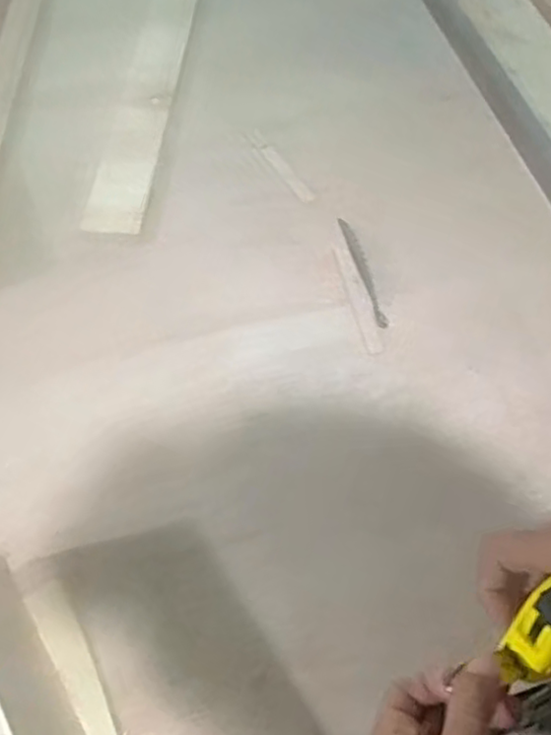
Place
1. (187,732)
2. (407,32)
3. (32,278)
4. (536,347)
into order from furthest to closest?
(407,32)
(32,278)
(536,347)
(187,732)

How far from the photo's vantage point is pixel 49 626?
559 mm

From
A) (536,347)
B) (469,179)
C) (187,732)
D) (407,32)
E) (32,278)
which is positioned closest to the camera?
(187,732)

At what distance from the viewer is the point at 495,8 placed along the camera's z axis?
3.183 feet

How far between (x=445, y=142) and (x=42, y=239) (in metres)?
0.535

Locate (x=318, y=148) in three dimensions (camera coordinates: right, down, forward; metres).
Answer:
(0.056, -0.284, 0.848)

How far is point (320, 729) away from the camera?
0.531 m

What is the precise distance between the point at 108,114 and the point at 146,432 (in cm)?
47.1

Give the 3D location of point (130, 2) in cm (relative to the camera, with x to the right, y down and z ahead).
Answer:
(-22.0, -55.5, 100.3)

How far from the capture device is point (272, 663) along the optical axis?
55.2 cm

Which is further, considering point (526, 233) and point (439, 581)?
point (526, 233)

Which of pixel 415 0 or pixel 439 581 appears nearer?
pixel 439 581

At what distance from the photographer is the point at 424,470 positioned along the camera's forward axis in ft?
2.089

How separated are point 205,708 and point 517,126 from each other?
76.3cm

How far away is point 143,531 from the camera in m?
0.611

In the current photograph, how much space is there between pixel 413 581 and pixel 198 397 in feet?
0.892

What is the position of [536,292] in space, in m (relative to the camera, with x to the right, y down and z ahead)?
(0.291, -0.083, 0.722)

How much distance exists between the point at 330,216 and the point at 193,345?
23.3 cm

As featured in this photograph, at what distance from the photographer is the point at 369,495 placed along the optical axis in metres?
0.629

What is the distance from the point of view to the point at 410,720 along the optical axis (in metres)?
0.348

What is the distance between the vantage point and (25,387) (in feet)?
2.270

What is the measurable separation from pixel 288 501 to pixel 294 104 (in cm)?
54.0
